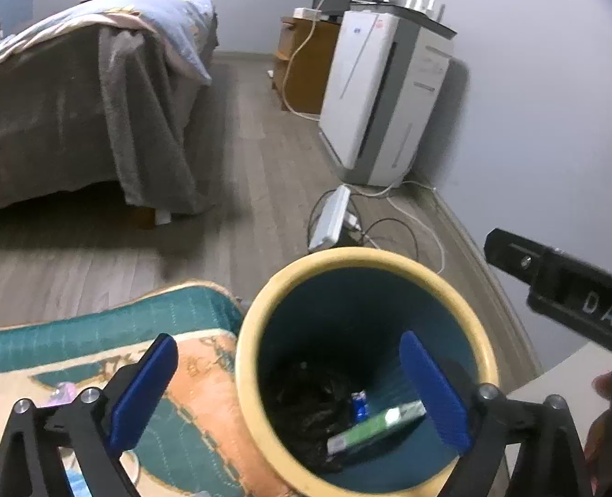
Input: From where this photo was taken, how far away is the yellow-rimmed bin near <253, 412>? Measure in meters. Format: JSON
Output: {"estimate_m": 0.169}
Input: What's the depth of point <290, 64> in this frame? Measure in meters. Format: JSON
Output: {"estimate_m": 1.131}
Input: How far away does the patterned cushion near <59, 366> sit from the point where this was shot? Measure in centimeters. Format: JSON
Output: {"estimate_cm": 16.3}
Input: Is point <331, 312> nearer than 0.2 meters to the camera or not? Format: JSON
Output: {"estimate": false}
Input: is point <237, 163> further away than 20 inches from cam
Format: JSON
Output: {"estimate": true}
